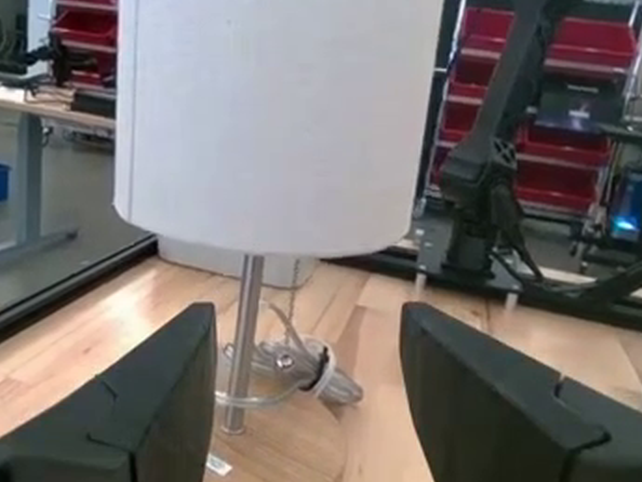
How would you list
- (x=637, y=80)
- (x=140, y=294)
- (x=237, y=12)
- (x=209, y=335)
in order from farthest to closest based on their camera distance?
(x=637, y=80) → (x=140, y=294) → (x=237, y=12) → (x=209, y=335)

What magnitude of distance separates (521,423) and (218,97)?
19.3 centimetres

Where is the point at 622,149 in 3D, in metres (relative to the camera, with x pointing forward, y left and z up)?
(3.849, -1.819, 0.558)

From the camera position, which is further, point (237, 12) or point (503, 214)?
point (503, 214)

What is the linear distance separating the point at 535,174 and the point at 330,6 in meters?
4.370

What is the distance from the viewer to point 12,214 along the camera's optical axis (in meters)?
3.253

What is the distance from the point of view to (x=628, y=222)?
3882mm

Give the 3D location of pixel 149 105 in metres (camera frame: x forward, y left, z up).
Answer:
(0.247, 0.072, 0.057)

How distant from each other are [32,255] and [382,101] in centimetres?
291.8

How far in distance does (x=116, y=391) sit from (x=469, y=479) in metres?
0.048

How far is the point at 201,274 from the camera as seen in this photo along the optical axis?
0.680 meters

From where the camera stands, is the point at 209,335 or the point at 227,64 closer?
the point at 209,335

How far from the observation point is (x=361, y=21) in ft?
0.778

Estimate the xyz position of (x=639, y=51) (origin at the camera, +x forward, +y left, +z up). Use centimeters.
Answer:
(383.3, -191.8, 115.7)

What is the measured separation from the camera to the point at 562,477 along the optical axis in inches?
2.51

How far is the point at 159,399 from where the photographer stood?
6.8cm

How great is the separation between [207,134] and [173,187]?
0.089 ft

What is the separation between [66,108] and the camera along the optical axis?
2173mm

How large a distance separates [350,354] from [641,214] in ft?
12.489

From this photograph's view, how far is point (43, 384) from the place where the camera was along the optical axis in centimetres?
42.6

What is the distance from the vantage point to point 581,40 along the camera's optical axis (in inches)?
159.50

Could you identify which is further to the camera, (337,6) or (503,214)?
(503,214)

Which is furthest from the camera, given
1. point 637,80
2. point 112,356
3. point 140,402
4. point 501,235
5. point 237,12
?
point 637,80
